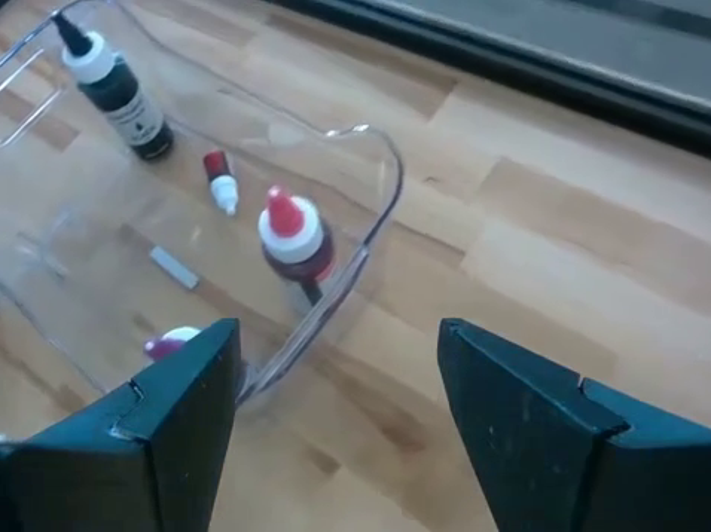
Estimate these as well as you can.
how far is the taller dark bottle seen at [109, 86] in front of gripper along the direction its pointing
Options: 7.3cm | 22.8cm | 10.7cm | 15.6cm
22.8cm
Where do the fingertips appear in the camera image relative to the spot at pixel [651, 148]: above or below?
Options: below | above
below
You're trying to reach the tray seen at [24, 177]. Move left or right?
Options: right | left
left
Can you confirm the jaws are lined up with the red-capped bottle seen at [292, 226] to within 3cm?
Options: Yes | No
Yes
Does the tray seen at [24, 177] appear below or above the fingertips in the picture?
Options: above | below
above
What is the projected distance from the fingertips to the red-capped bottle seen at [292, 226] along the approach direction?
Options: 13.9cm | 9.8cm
9.8cm
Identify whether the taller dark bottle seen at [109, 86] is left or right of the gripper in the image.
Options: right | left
left
